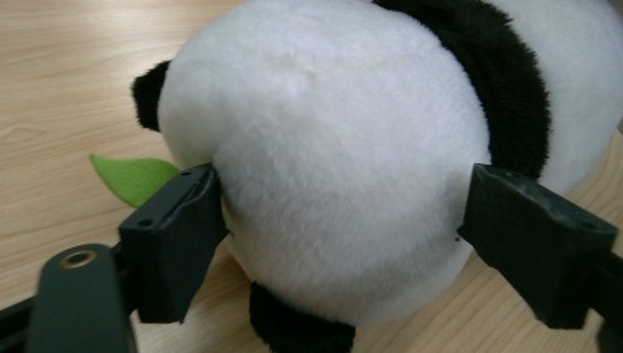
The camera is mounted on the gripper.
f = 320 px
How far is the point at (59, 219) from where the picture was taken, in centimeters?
~15.0 centimeters

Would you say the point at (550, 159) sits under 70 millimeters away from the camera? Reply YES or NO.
NO

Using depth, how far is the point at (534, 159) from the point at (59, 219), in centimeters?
~20.4 centimeters

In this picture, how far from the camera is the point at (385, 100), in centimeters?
~9.9 centimeters

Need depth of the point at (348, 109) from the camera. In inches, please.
~3.8 inches

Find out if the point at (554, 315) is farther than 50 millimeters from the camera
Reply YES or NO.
YES

